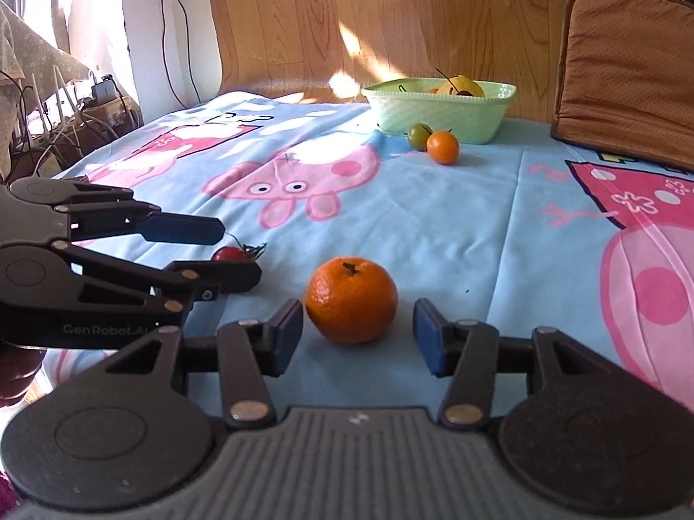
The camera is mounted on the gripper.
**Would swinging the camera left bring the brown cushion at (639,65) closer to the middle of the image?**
no

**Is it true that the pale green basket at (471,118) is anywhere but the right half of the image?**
no

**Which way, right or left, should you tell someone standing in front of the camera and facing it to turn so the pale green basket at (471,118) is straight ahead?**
left

